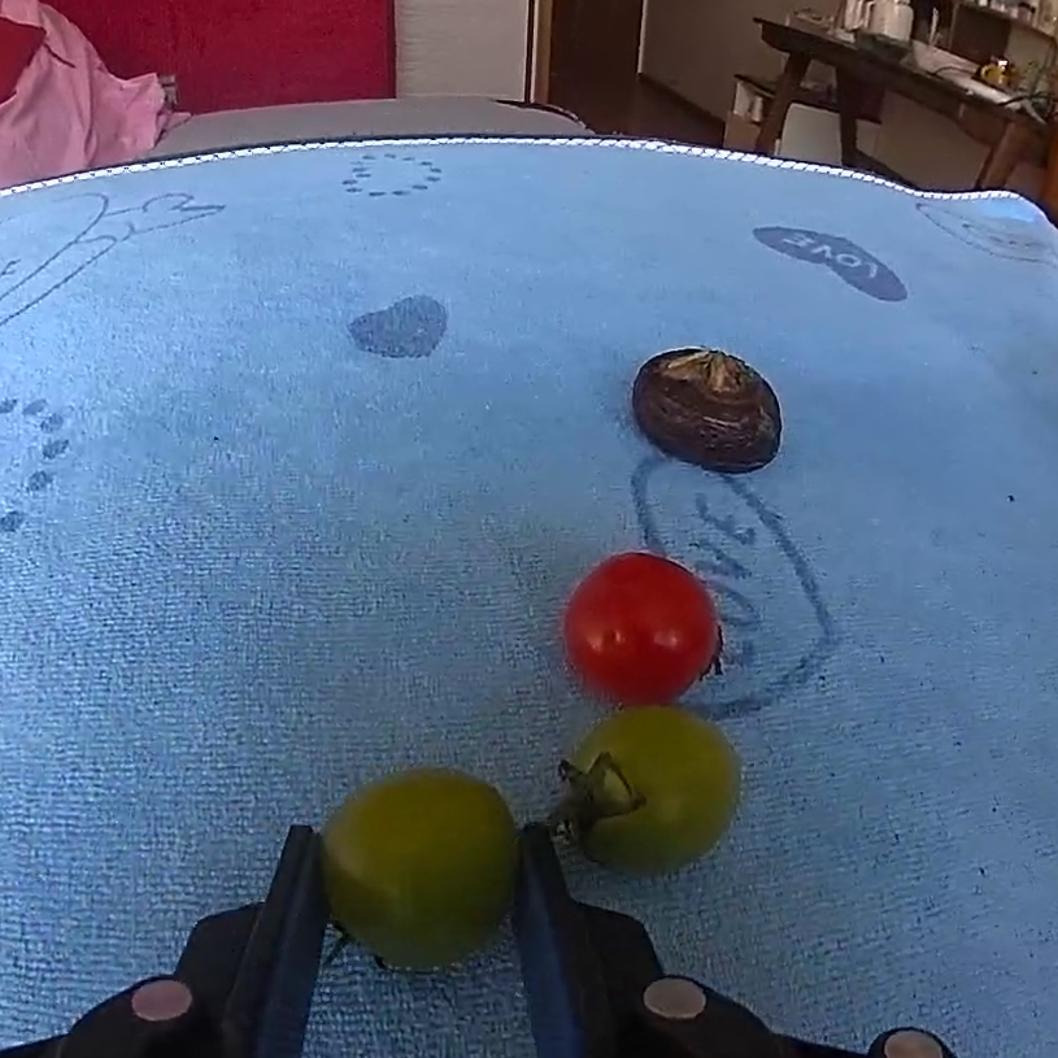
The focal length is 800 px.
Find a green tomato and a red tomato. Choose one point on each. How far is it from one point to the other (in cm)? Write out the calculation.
Green tomato: at (422, 850), depth ≈ 10.7 cm
Red tomato: at (638, 622), depth ≈ 14.2 cm
Offset in the image plane ≈ 5.1 cm
Depth offset = 14.2 − 10.7 = 3.5 cm
Total distance = √(offset in the image plane² + depth offset²) = √(5.1² + 3.5²) = 6.2 cm
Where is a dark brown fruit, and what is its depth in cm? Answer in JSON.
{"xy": [702, 405], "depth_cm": 18.8}
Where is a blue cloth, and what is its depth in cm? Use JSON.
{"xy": [98, 522], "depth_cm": 17.9}
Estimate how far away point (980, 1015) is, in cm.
11.1
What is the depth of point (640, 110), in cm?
340.0
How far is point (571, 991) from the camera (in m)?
0.08
